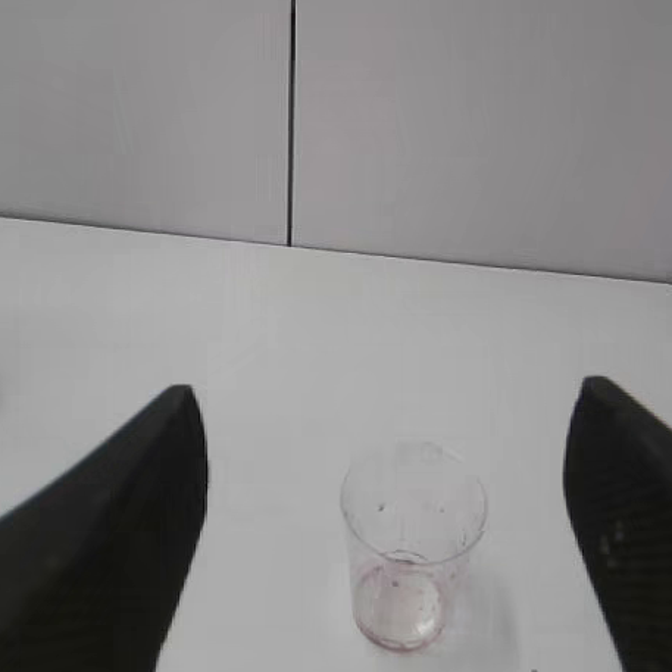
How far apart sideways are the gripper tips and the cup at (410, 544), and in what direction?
Right 1.5 cm

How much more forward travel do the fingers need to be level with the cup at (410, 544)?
22.6 cm

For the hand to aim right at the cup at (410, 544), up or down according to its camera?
Down

